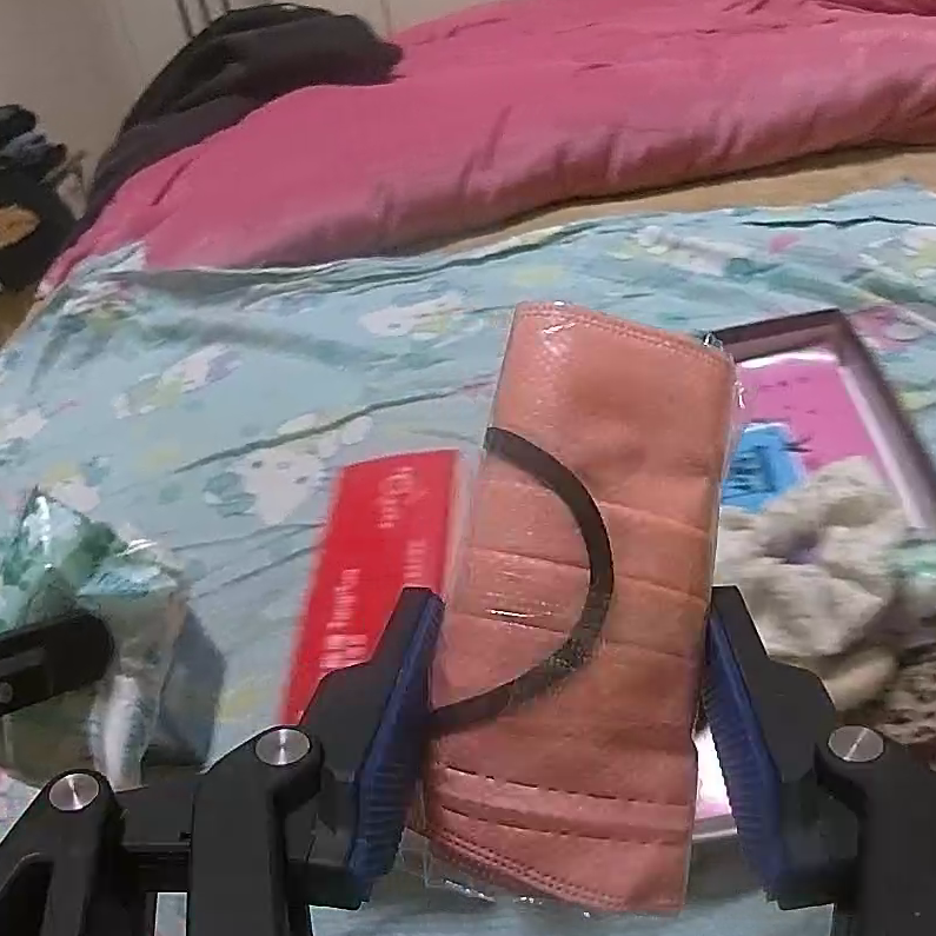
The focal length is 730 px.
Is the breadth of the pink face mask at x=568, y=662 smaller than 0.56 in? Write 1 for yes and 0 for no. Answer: 0
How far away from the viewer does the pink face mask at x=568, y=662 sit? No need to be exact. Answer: about 9 cm
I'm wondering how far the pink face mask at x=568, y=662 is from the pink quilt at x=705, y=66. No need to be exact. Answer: about 77 cm
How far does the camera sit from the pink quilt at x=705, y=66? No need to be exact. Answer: about 72 cm
